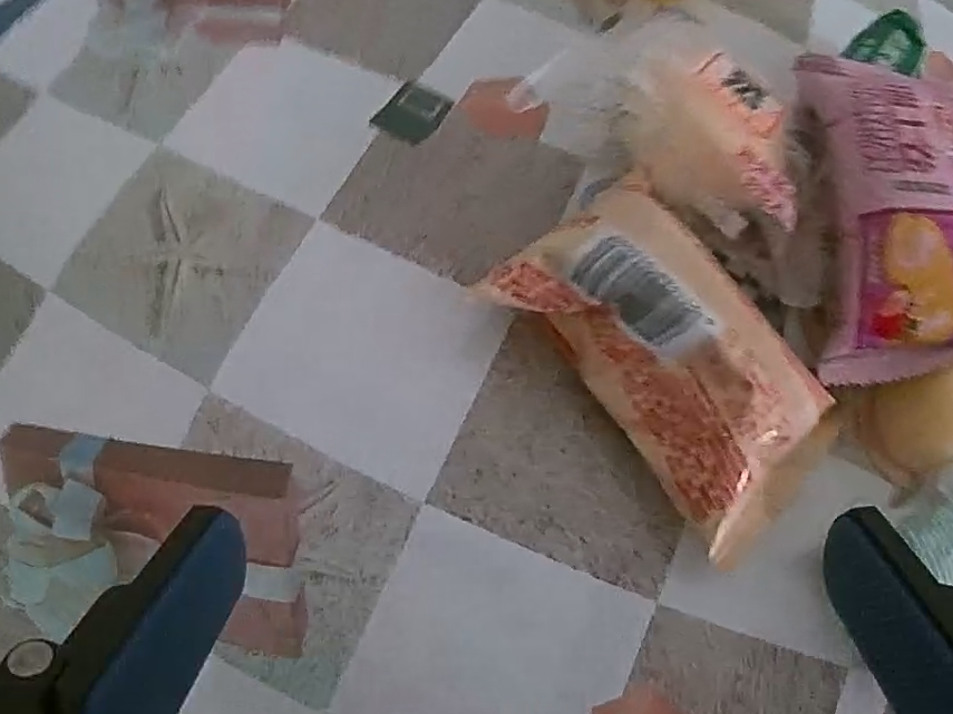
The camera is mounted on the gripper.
- Horizontally in the camera view, the space between the pink packet at pixel column 903, row 221 and the orange packet at pixel column 674, row 371 lies on which side of the pink packet at pixel column 903, row 221, left or right? Return JSON.
- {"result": "left"}
- Suppose the pink packet at pixel column 903, row 221 is to be moved into the orange packet at pixel column 674, row 371's column of the photo. Is the needed shift toward the right? Return JSON.
- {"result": "no"}
- If each object's y is its pixel distance from the top edge of the image, which is farther from zero, the orange packet at pixel column 674, row 371 or the pink packet at pixel column 903, row 221? Return JSON.
- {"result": "the orange packet"}
